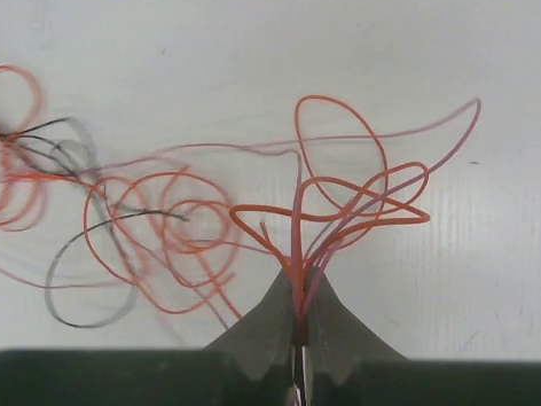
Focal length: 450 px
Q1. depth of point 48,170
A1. 32.3 centimetres

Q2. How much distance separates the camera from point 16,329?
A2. 32.7 centimetres

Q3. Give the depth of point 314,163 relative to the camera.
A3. 28.6 centimetres

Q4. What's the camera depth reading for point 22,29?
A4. 32.7 centimetres

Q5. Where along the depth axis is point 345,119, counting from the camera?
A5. 28.3 centimetres

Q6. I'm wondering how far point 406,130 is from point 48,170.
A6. 24.4 centimetres

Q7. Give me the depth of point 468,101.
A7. 26.8 centimetres

